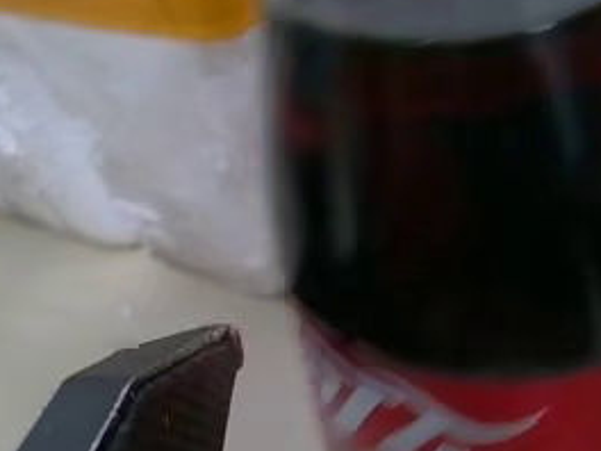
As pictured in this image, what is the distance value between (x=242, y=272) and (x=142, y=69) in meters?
0.06

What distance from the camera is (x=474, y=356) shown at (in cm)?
7.7

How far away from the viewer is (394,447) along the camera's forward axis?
0.285 feet

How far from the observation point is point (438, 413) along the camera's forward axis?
0.08 m

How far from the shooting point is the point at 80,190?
0.826 ft

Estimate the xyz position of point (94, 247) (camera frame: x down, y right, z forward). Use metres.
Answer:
(0.007, -0.065, 0.297)

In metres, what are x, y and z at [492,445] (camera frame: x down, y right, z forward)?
(0.020, 0.018, 0.080)

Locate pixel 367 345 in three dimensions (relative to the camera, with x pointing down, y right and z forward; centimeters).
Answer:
(1.1, 0.6, 8.3)

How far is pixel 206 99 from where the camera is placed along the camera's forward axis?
19.3 cm

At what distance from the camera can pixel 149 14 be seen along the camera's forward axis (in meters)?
0.18

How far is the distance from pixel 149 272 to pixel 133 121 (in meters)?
0.08

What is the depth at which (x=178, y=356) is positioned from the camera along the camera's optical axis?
8.7 cm

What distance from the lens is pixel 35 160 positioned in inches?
10.03

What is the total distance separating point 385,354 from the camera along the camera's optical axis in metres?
0.08
